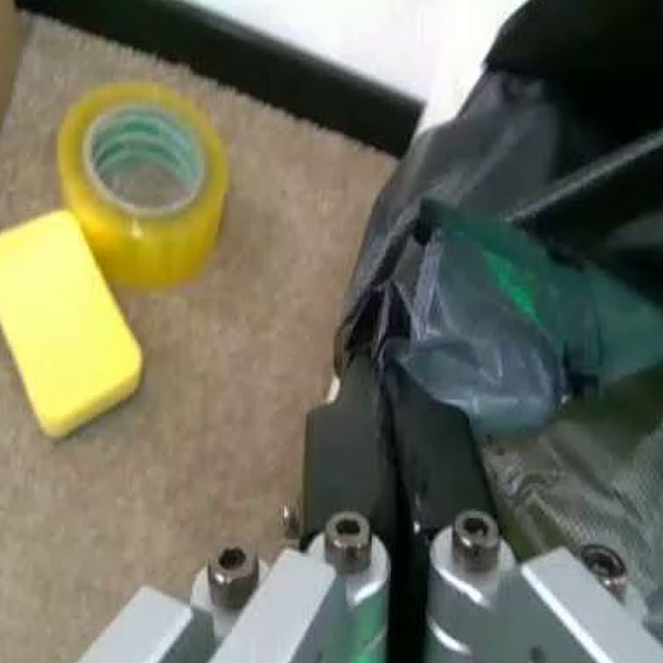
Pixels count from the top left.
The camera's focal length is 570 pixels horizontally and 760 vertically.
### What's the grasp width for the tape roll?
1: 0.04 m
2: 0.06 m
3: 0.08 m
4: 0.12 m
4

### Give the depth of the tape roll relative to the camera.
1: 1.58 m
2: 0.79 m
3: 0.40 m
3

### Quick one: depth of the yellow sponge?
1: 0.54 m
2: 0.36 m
2

